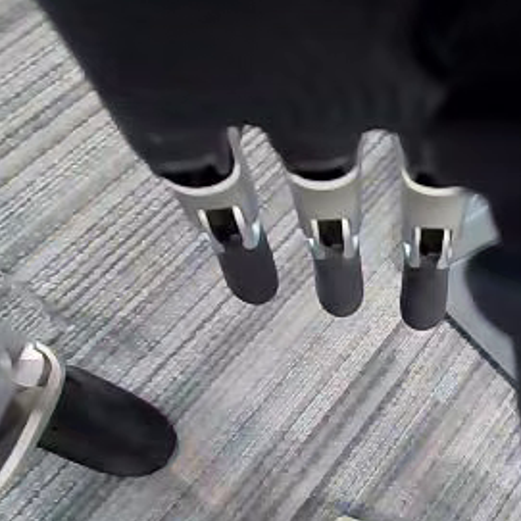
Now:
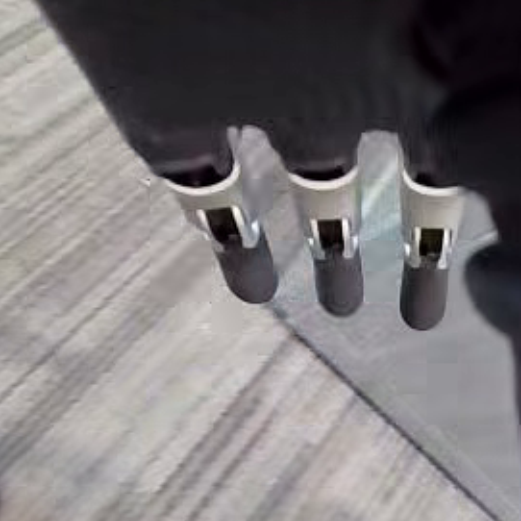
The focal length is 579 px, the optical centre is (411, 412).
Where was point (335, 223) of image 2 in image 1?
on the gripper
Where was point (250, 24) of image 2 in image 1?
on the gripper
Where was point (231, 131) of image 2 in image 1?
on the gripper
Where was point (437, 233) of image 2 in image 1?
on the gripper
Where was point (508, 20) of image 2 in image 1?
on the gripper
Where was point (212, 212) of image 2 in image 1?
on the gripper
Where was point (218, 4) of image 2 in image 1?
on the gripper
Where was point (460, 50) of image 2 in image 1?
on the gripper
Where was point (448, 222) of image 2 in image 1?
on the gripper
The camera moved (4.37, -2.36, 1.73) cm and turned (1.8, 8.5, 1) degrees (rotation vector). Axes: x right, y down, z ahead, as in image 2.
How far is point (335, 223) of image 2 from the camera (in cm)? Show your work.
Match in image 1: it moves with the camera, so can't triangulate
Depth: about 15.4 cm
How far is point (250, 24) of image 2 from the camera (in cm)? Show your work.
Match in image 1: it moves with the camera, so can't triangulate
Depth: about 5.1 cm
